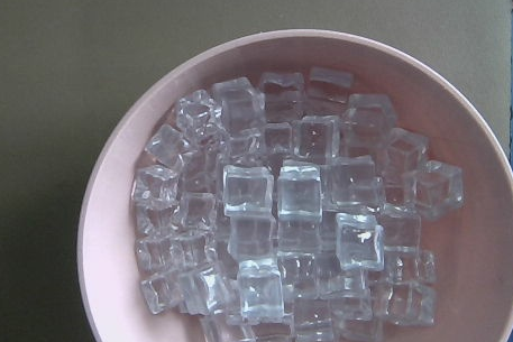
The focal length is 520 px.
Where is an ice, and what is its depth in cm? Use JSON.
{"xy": [360, 250], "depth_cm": 27.5}
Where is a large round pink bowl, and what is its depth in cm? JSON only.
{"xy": [477, 242], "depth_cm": 26.0}
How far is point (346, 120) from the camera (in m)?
0.280
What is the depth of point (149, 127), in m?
0.269
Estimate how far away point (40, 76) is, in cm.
33.2
